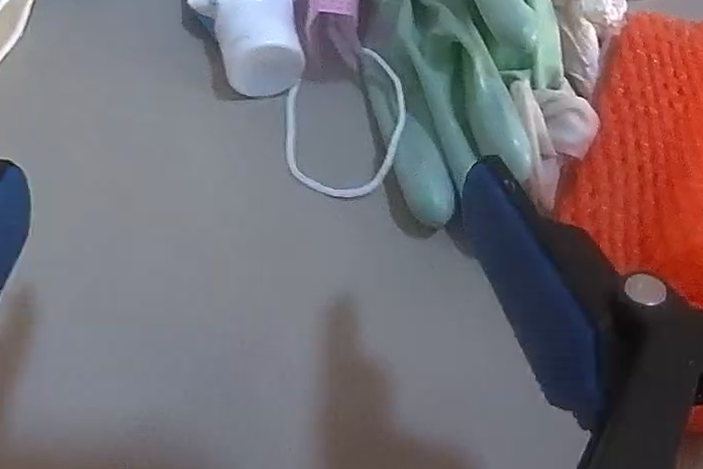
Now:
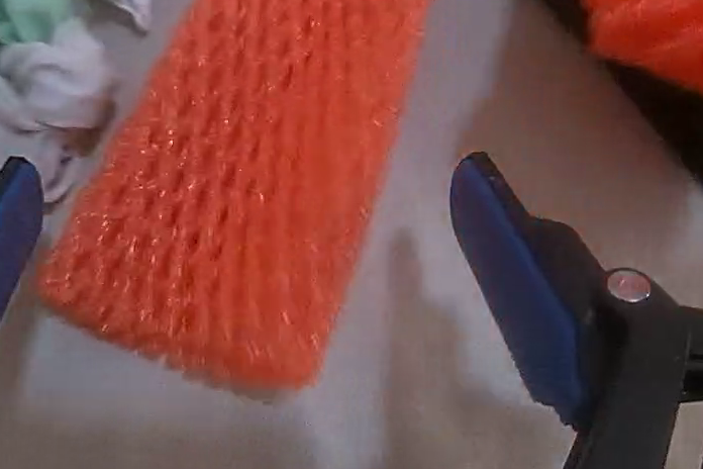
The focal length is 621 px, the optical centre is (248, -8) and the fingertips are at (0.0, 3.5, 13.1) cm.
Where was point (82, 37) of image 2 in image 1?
[573, 92]
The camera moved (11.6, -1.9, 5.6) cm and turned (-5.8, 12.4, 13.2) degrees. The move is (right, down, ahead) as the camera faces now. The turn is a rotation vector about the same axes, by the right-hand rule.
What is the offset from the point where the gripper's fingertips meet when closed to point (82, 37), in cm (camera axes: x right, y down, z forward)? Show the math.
Same point in image 1: (573, 92)
Lens distortion: too large to triangulate
Depth ≈ 15.9 cm
Right of the camera ≈ -4.4 cm
Down from the camera ≈ 1.2 cm
Offset = (right, down, depth) − fingertips = (-4.4, 1.2, 15.9) − (0.0, 3.5, 13.1) = (-4.4, -2.3, 2.8) cm
Between the fingers? no
